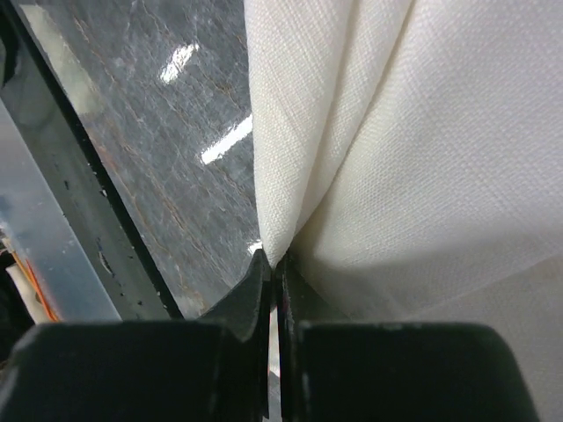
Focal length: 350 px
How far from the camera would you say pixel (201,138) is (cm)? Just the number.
16.4
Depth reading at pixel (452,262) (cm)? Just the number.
9.3
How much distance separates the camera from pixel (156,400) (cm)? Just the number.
3.0
